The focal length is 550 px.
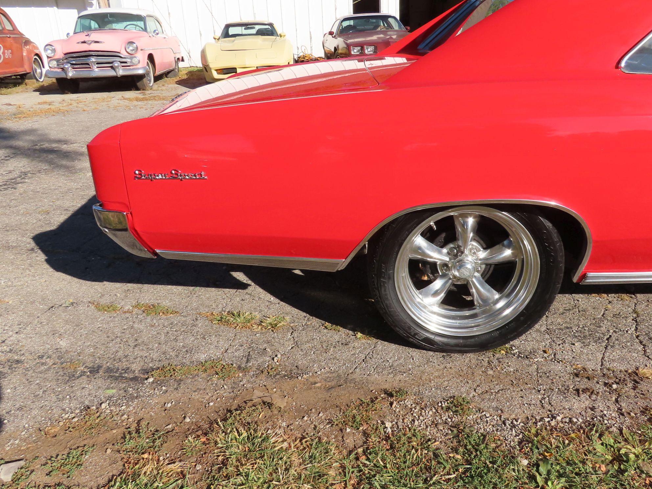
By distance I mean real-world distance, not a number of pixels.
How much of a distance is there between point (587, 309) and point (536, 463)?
1.28 meters

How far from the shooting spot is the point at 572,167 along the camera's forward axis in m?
2.06

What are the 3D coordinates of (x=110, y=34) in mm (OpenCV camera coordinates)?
(-4425, -4322, 11371)

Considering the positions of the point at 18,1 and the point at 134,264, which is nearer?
the point at 134,264

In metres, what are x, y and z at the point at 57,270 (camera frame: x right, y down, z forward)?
(-1.72, 0.17, 3.60)

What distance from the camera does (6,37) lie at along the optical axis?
12.1 meters

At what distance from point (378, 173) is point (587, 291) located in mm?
1666

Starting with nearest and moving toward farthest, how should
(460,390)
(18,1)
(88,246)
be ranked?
(460,390) → (88,246) → (18,1)

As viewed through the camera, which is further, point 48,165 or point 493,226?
point 48,165

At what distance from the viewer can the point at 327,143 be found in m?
2.14

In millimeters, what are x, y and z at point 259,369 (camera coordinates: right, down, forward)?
(-295, 559, 2486)

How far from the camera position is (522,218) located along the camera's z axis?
2.26 m

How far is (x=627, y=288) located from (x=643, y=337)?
556mm

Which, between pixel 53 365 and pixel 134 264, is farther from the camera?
pixel 134 264

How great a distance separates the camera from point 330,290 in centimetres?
321

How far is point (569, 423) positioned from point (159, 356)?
1.80m

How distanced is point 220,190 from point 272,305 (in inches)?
38.9

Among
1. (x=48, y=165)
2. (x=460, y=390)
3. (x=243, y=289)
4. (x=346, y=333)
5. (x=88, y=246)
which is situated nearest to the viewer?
(x=460, y=390)

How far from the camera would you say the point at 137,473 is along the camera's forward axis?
1899 mm

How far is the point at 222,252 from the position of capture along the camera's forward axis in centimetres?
246

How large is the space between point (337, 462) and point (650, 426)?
117 centimetres

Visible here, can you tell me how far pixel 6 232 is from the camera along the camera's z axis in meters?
4.22

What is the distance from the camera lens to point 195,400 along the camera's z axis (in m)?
2.29
